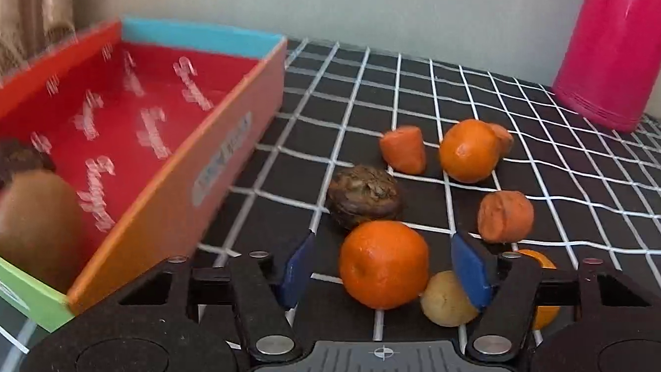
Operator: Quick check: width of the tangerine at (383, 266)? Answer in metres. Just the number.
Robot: 0.036
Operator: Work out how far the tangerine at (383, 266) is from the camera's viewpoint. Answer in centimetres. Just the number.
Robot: 13.5
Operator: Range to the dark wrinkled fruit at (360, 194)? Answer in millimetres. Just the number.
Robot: 180
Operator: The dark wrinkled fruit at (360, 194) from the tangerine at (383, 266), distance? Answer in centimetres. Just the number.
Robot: 5.1
